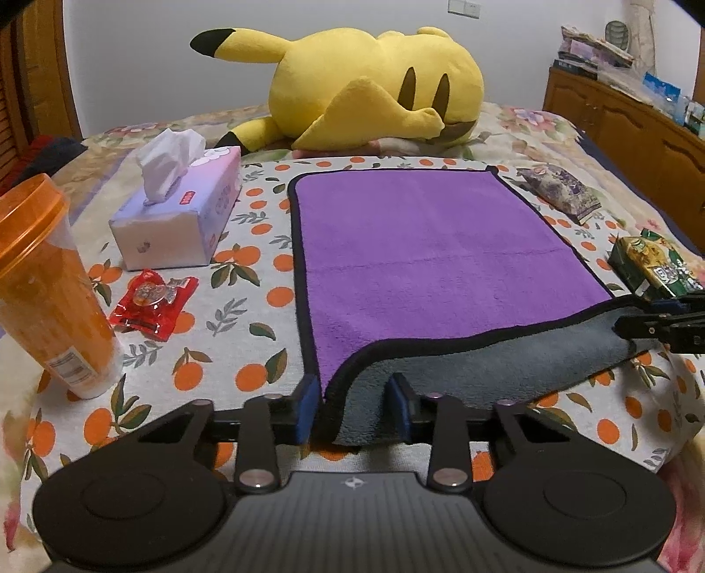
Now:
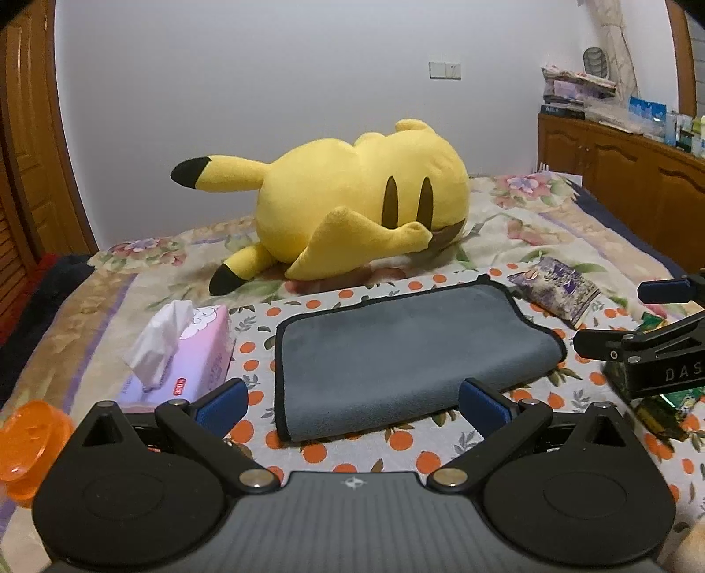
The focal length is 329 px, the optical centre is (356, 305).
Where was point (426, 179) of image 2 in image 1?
[445, 75]
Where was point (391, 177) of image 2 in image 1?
[411, 68]
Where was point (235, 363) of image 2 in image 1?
[241, 203]
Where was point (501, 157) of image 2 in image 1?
[507, 98]
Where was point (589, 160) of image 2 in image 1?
[594, 119]
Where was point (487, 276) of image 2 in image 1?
[495, 168]
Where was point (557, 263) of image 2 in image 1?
[563, 170]
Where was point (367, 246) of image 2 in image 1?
[385, 118]
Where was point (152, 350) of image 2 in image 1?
[167, 153]
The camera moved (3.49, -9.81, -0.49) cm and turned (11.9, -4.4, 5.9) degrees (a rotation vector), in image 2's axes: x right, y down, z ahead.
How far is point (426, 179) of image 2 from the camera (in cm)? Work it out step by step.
In image 1: (445, 75)
Lens distortion: too large to triangulate
Depth by eye ≈ 50.9 cm
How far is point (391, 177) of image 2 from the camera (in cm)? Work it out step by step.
In image 1: (411, 68)
Lens distortion: too large to triangulate
Depth by eye ≈ 51.4 cm
